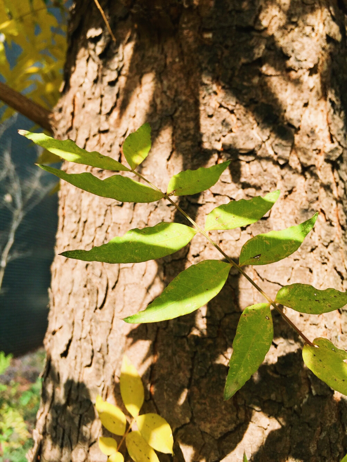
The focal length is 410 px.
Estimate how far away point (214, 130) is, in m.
0.305
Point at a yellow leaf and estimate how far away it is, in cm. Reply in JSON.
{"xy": [131, 388], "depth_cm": 27.2}
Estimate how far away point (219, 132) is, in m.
0.304
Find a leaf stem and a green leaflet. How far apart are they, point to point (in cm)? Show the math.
Leaf stem: at (228, 260), depth ≈ 21.5 cm
Green leaflet: at (138, 245), depth ≈ 19.6 cm
Offset in the image plane ≈ 4.7 cm
Depth offset = 21.5 − 19.6 = 1.9 cm
Straight-line distance = √(offset in the image plane² + depth offset²) = √(4.7² + 1.9²) = 5.1 cm
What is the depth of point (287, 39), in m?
0.306
